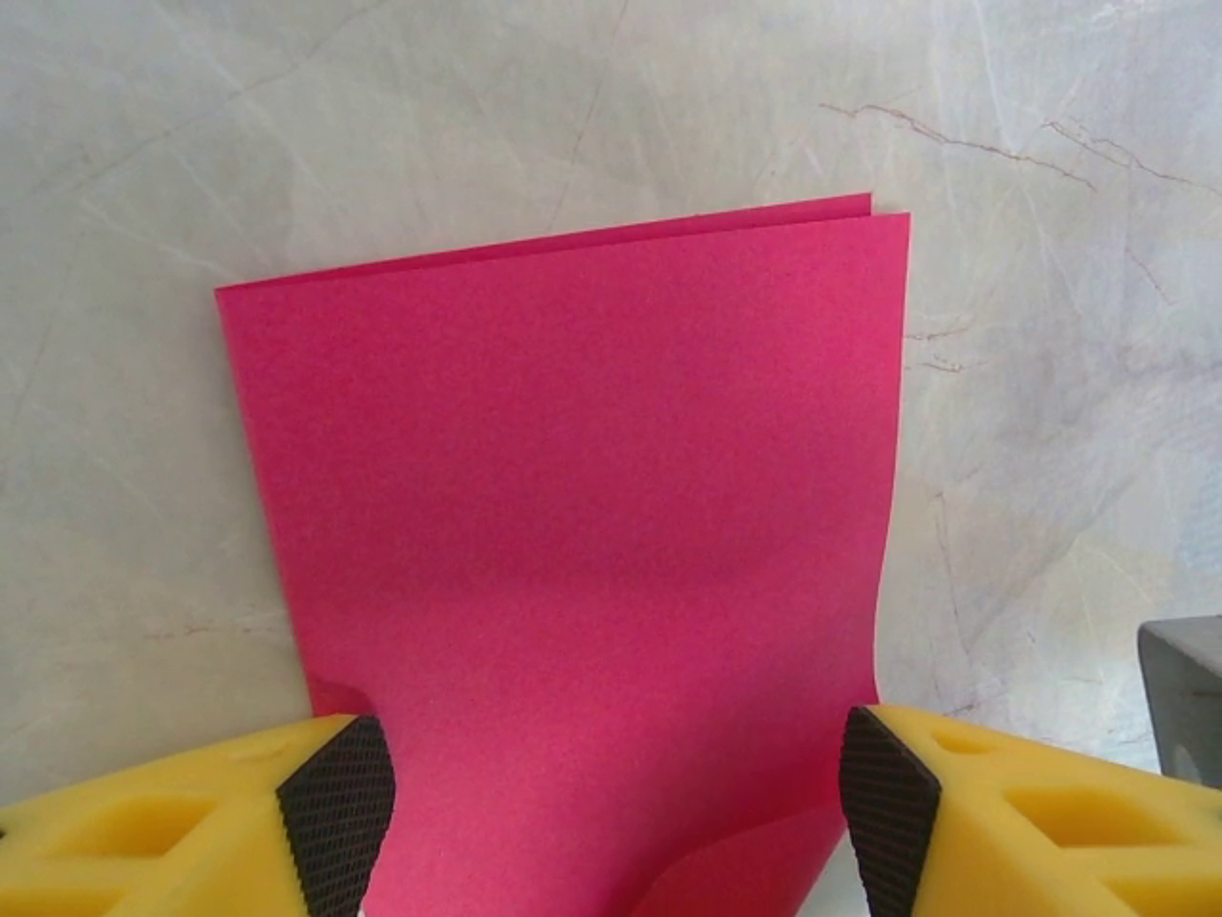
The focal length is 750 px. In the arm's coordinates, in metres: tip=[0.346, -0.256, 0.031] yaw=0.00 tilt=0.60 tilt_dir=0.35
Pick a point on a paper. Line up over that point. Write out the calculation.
Paper: at (575, 478)
Going straight down, the gripper lands at: (554, 695)
Gap right in the image ≈ 0.003 m
Gap up in the image ≈ 0.032 m
Image right, in the arm's axes = (cos(yaw), sin(yaw)) = (cos(0.00), sin(0.00)) = (1.000, 0.000)
Image up, in the arm's axes = (-sin(yaw), cos(yaw)) = (0.000, 1.000)
Move = gap right · image right + gap up · image up = 0.003 · (1.000, 0.000) + 0.032 · (0.000, 1.000) = (0.003, 0.032) m
New position = tip + move = (0.346, -0.256) + (0.003, 0.032) = (0.349, -0.224) m
Distance to move = √(0.003² + 0.032²) = 0.032 m
Lined up before the move (within 0.02 m)? 0.032 ≥ 0.02, so no
